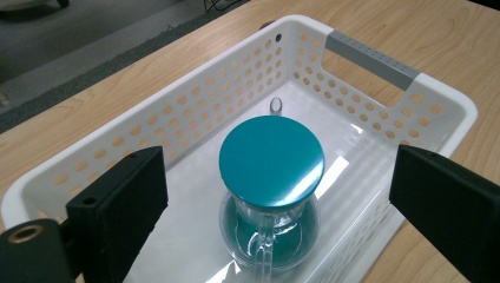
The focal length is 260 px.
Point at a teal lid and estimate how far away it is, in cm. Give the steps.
Pixel: (271, 159)
Edge pixels: (219, 162), (323, 162)
Apparent size = 323 - 219 = 104 px
True size ≈ 4.1 cm
Depth = focal length · true size / apparent size = 260 · 4.1 / 104 = 10.2 cm
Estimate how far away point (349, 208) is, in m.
0.210
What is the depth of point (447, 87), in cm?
18.2
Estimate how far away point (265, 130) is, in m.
0.111
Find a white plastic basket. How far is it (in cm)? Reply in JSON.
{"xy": [184, 119], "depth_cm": 21.6}
